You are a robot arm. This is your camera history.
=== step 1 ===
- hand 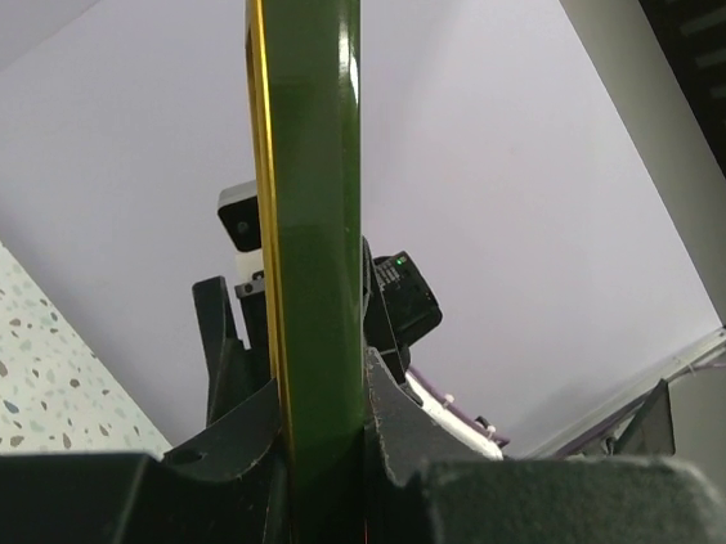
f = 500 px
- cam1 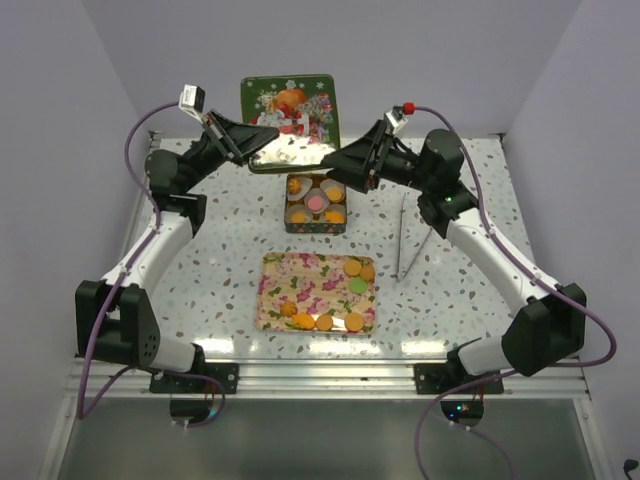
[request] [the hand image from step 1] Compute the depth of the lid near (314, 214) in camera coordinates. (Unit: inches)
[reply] about 2.8 inches
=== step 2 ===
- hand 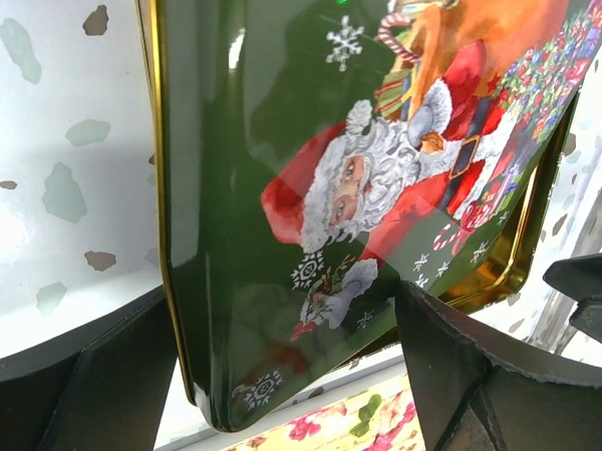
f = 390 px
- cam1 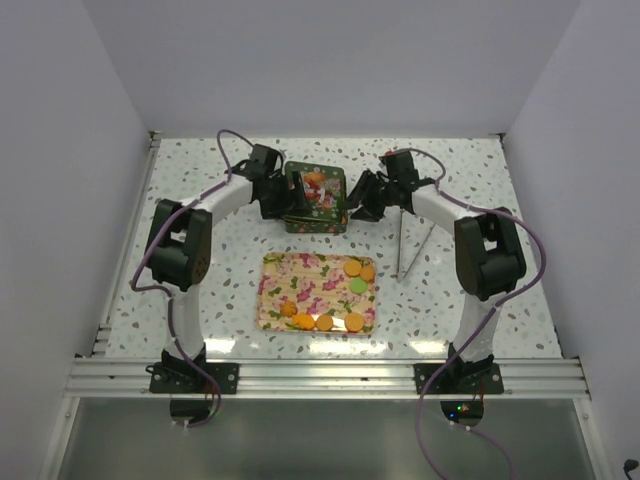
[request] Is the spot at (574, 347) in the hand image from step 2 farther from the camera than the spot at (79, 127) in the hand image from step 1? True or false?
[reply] false
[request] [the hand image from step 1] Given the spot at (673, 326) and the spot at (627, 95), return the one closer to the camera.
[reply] the spot at (673, 326)
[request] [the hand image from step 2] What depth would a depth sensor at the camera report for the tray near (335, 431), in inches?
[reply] about 10.4 inches
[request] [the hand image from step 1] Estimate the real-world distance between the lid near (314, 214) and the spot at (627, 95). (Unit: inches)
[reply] about 105.3 inches
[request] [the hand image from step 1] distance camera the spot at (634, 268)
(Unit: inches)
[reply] about 33.7 inches
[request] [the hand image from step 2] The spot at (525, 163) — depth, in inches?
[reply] about 6.3 inches
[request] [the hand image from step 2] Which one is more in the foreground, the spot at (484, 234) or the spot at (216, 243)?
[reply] the spot at (216, 243)
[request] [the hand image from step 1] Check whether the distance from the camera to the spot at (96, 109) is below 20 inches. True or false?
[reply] false
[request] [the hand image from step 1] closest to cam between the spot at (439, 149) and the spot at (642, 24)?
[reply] the spot at (439, 149)
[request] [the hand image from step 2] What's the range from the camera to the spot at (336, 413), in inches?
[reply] about 10.1 inches
